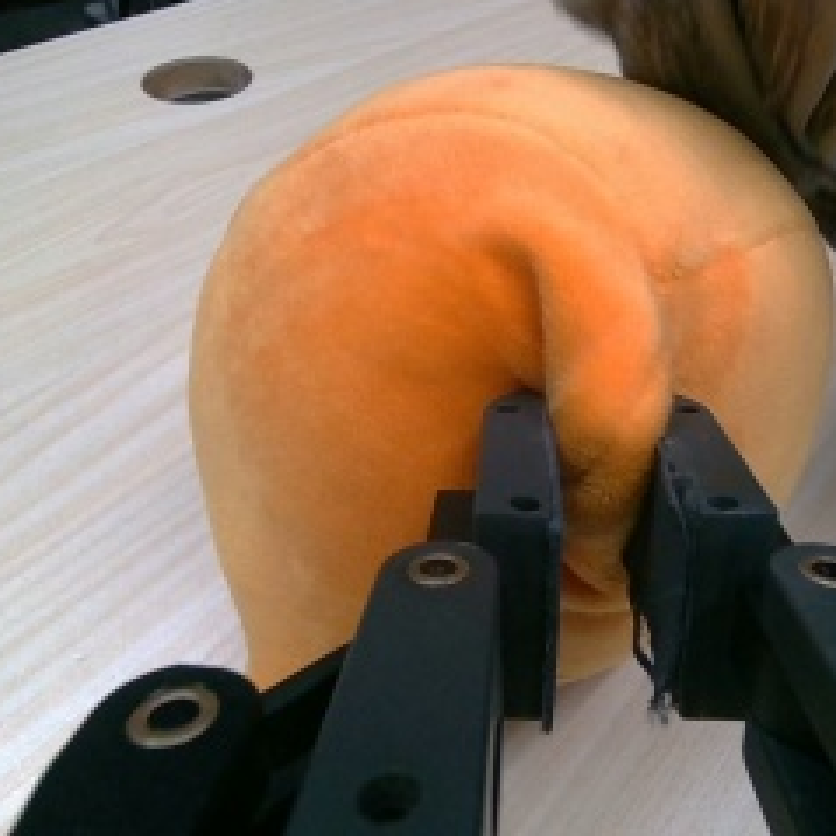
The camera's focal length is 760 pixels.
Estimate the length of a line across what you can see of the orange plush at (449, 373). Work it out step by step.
Actual size ≈ 10.7 cm
Opposite edges: (193, 380), (823, 365)
Size in pixels = √((823 − 193)² + (380 − 365)²) = 630 px
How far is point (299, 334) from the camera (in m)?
0.103
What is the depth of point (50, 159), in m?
0.304
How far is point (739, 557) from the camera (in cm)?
7.6
